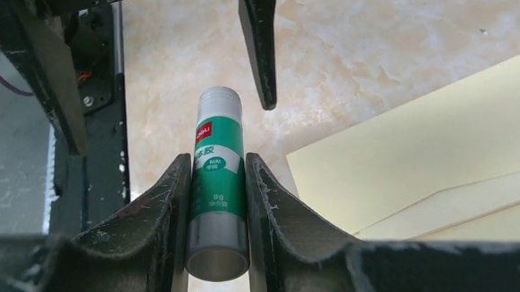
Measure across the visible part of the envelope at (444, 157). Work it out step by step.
True size ~ 10.6 cm
Endpoints: (419, 97), (470, 215)
Size in the image = sqrt((470 - 419)**2 + (215 - 97)**2) = 129 px
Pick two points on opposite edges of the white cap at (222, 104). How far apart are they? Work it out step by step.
True size ~ 1.8 cm
Endpoints: (198, 103), (241, 105)
Size in the image = sqrt((241 - 198)**2 + (105 - 103)**2) = 43 px
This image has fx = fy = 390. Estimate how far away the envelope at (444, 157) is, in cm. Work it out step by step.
Depth = focal length * true size / size in the image = 390 * 10.6 / 129 = 32.0 cm
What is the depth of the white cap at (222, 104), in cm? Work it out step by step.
Depth = focal length * true size / size in the image = 390 * 1.8 / 43 = 16.3 cm
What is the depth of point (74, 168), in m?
0.50
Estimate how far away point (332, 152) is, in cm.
36.1
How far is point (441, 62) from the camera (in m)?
0.35
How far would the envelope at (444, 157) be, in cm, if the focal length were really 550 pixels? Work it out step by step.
Depth = focal length * true size / size in the image = 550 * 10.6 / 129 = 45.2 cm
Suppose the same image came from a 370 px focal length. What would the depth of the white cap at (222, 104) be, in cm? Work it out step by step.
Depth = focal length * true size / size in the image = 370 * 1.8 / 43 = 15.5 cm
